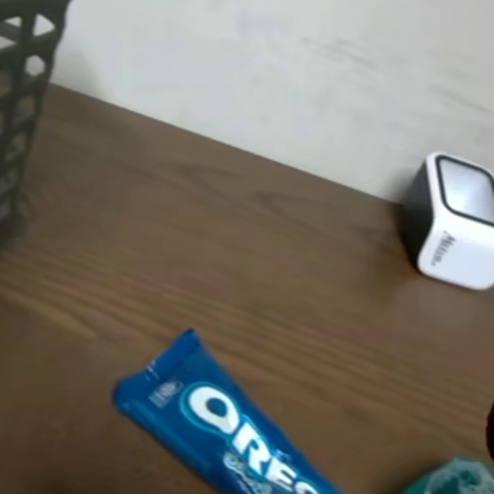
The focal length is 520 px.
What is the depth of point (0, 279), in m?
0.327
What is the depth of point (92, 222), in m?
0.407
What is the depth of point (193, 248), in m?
0.423
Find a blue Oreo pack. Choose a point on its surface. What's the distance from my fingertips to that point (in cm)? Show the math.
Where the fingertips would meet: at (233, 409), depth ≈ 9.5 cm
Blue Oreo pack: at (182, 399), depth ≈ 27.2 cm
Ahead = object depth - fingertip depth = 27.2 - 9.5 = 17.7 cm
Right of the fingertips ≈ -2.8 cm
Down from the fingertips ≈ 5.7 cm
Straight-line distance = sqrt(ahead^2 + right^2 + down^2) = sqrt(17.7^2 + (-2.8)^2 + 5.7^2) = 18.8 cm
